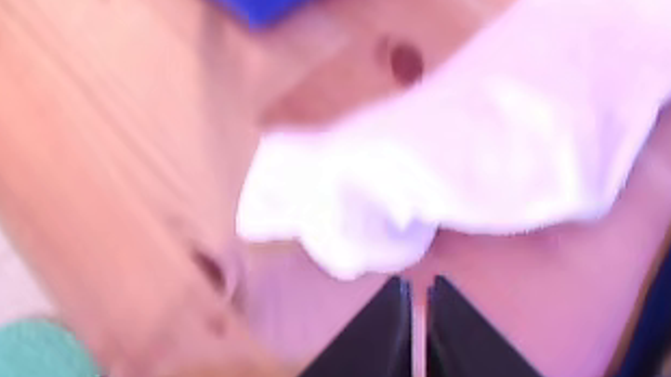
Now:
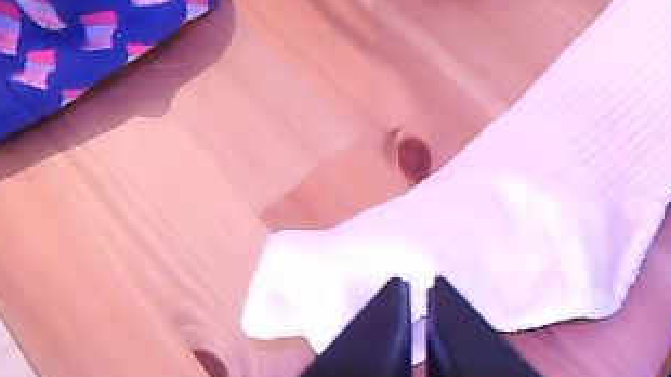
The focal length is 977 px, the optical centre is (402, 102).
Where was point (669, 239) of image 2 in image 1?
[661, 140]
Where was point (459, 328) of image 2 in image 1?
on the gripper
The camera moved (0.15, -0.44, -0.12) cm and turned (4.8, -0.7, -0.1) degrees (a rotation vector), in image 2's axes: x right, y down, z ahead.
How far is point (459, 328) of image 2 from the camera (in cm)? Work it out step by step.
Match in image 1: it moves with the camera, so can't triangulate
Depth by eye ≈ 11.3 cm
